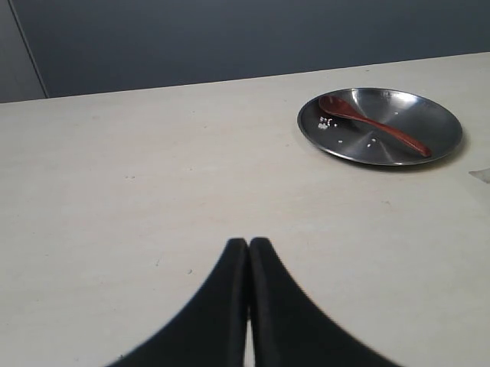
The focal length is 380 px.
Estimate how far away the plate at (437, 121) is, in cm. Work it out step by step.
True span ≈ 19.6 cm
Edges: (298, 127), (462, 127)
Apparent span = 462 - 298 = 164 px
Depth = focal length * true span / apparent span = 380 * 19.6 / 164 = 45.4 cm
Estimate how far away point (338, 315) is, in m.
0.282
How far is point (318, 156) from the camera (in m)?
0.454
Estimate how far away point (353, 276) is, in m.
0.310
